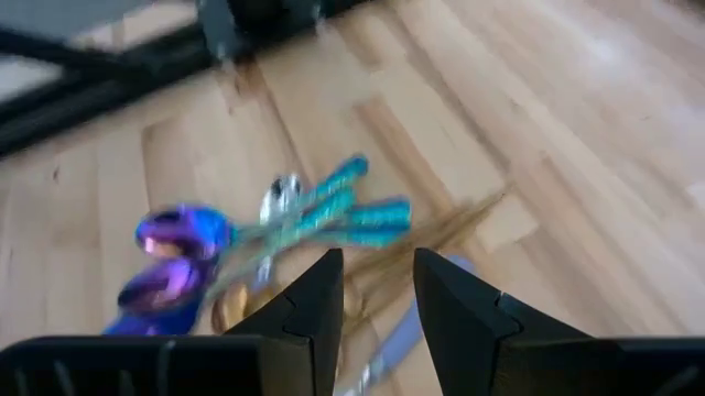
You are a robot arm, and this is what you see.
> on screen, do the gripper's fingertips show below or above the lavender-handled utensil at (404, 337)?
above
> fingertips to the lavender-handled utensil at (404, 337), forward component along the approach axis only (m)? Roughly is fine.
0.08
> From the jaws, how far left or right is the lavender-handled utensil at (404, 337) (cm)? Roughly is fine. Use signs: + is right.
+2
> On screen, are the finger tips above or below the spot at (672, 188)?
below
